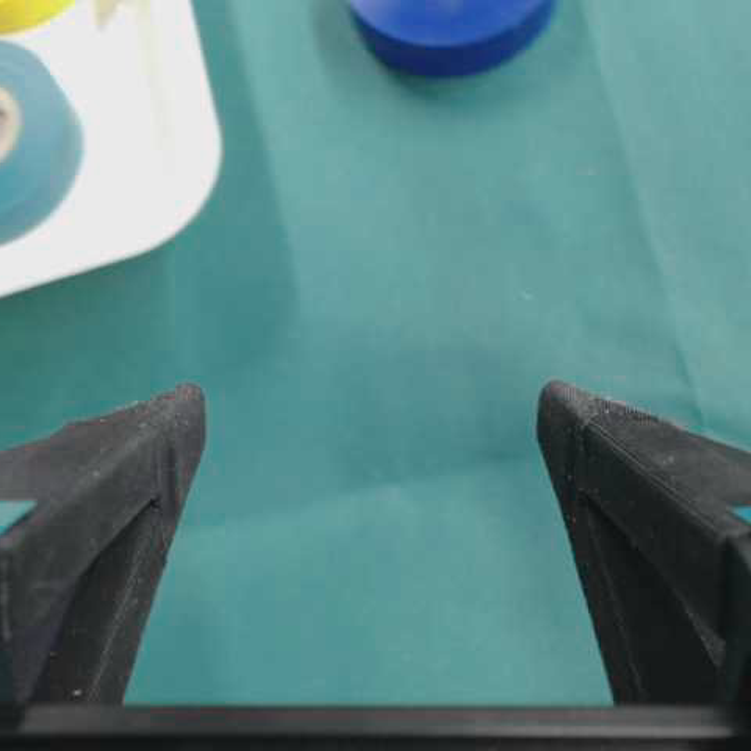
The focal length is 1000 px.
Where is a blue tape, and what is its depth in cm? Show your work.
Position in the image: (432, 38)
Edges: (365, 38), (534, 38)
Size in the image = 534 - 365 = 169 px
True size ≈ 5.6 cm
Distance = focal length · true size / size in the image = 1000 · 5.6 / 169 = 33.1 cm
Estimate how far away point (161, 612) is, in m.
0.293
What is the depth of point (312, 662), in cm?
28.2
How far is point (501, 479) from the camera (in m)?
0.290
